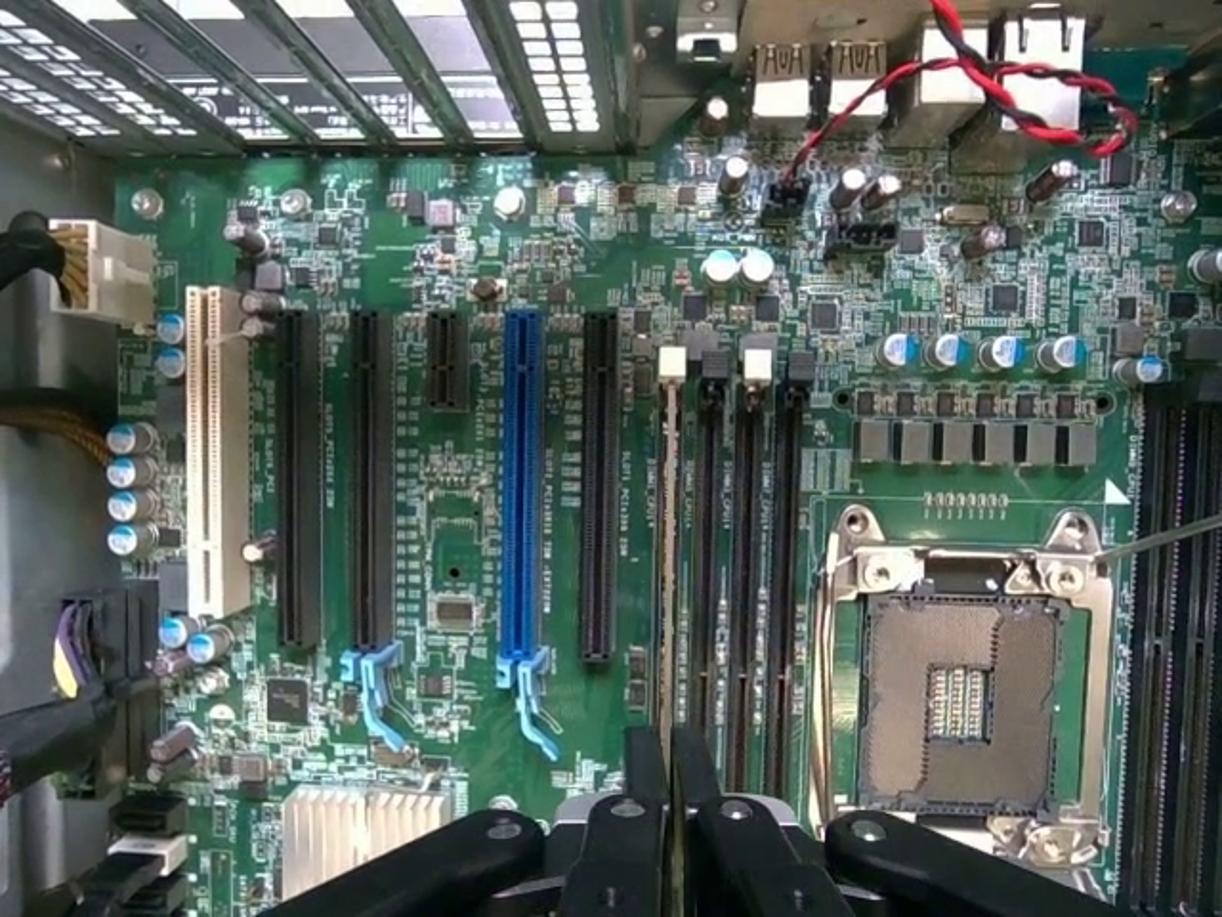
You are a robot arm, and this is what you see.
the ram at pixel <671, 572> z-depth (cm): 20
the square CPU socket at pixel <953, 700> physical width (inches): 2
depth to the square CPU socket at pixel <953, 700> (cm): 20
